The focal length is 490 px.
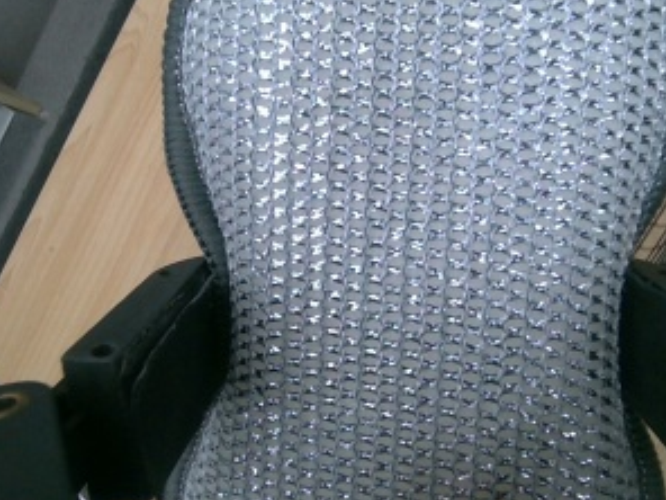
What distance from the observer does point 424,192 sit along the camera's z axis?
0.079 metres

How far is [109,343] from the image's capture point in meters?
0.066

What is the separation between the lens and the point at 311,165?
0.265 feet

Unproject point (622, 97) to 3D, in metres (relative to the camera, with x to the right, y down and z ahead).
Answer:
(0.046, -0.024, 0.076)

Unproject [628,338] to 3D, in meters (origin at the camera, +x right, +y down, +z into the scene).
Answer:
(0.051, 0.015, 0.081)

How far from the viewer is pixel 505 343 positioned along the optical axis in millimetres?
81

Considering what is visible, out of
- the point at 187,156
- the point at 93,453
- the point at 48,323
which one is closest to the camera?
the point at 93,453

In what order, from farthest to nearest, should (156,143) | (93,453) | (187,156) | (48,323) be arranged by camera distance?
(48,323)
(156,143)
(187,156)
(93,453)

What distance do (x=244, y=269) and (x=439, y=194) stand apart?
0.035 meters

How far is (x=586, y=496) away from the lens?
0.082 m

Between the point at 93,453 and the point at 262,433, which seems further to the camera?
the point at 262,433

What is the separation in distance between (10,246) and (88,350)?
4.745ft

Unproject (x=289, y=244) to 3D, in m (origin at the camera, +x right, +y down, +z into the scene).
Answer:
(-0.007, -0.001, 0.082)

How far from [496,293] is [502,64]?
0.037 m

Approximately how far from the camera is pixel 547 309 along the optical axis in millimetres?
79

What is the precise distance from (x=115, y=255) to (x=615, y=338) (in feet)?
1.161

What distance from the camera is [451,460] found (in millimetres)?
83

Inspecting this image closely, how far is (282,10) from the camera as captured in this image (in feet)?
0.257

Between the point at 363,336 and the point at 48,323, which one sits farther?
the point at 48,323

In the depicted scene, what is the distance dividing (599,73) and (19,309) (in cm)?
45.3

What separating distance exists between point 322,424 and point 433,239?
3.7 cm

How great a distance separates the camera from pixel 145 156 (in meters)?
0.364
